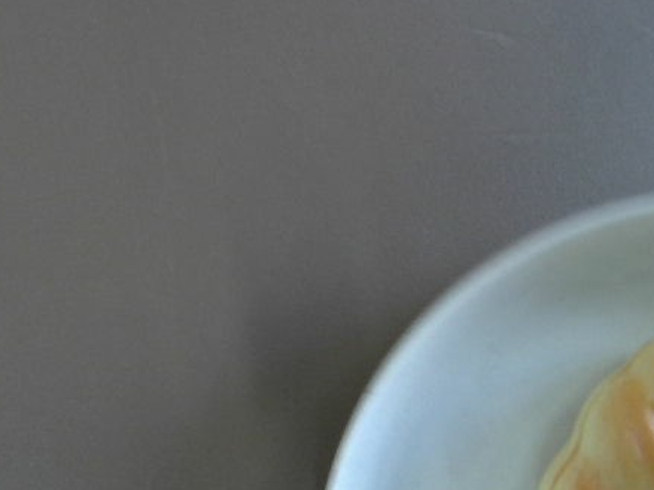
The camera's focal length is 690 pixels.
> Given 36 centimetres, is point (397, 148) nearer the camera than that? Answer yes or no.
Yes
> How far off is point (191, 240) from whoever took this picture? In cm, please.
It's 17.4 centimetres away.
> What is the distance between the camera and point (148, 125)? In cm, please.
It's about 17.3 centimetres away.
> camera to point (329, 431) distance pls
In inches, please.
Close to 7.0 inches.
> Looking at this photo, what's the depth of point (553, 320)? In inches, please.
About 7.3 inches.
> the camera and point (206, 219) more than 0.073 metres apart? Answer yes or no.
Yes
